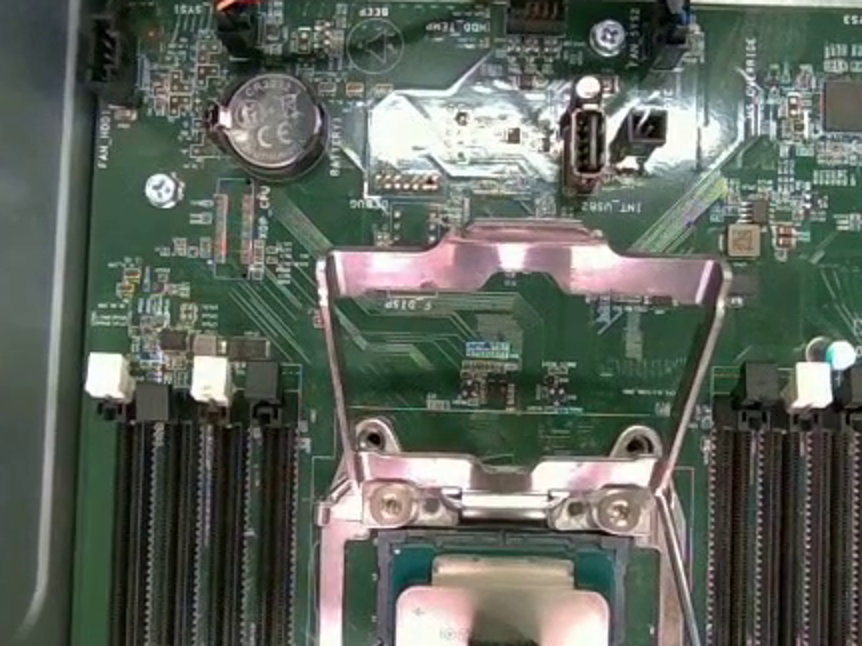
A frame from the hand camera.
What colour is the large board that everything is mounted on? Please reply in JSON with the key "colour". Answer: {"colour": "green"}
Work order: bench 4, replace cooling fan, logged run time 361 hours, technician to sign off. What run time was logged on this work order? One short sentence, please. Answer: The logged run time was 361 hours.
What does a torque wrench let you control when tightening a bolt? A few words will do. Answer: How tightly it's turned
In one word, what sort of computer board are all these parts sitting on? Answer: Motherboard
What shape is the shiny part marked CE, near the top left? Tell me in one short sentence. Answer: It is round, like a coin.
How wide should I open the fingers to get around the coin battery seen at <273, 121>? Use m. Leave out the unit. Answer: 0.024
